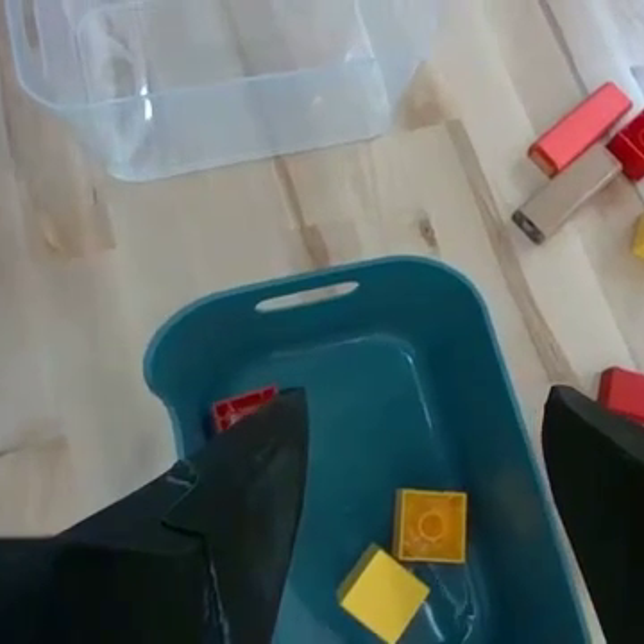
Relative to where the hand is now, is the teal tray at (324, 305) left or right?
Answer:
left
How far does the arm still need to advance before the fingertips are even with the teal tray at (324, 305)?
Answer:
roughly 16.3 cm
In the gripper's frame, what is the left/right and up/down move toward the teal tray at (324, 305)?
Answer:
left by 3.8 cm and down by 3.5 cm
